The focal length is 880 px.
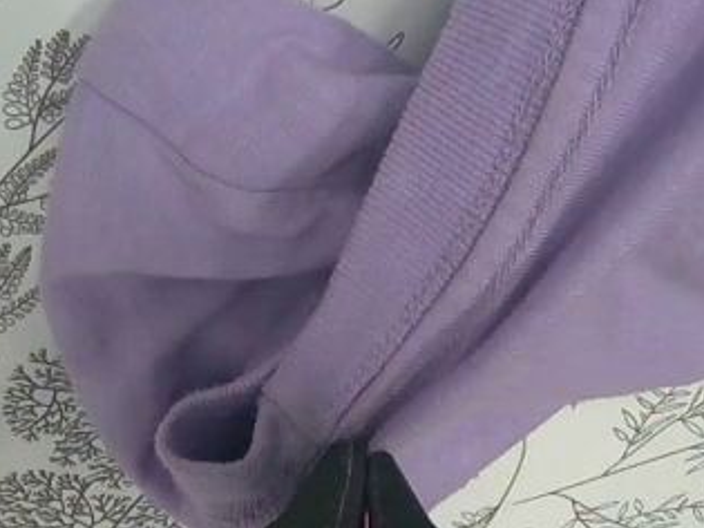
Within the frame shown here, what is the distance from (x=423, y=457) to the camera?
0.570 feet

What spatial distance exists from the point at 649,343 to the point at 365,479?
0.290 ft

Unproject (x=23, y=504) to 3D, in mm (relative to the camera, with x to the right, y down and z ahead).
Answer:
(-72, 52, 188)

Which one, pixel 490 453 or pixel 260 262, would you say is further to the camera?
pixel 490 453

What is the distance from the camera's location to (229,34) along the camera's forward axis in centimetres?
14.6

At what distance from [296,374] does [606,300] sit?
0.214ft

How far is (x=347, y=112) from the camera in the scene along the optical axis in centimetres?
15.0

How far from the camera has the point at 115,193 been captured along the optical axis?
0.154 m

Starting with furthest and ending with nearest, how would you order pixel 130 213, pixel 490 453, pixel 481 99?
pixel 490 453 > pixel 130 213 > pixel 481 99

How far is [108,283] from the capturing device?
0.160 metres

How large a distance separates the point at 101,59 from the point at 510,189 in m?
0.068

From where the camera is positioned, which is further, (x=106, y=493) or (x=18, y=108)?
(x=106, y=493)

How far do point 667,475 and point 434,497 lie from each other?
0.072m

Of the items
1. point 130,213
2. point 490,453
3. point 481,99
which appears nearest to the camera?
point 481,99

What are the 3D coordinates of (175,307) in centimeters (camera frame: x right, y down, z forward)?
(-3.3, 0.8, 16.4)

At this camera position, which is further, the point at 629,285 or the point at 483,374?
the point at 629,285

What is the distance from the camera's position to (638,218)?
0.143 meters

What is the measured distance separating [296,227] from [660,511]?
13.9 cm

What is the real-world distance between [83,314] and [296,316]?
0.039 metres

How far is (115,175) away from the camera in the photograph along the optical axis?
0.152 m

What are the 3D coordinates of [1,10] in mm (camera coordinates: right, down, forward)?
(-55, -39, 142)

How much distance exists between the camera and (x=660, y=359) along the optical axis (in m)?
0.190

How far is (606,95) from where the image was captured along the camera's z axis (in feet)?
0.437
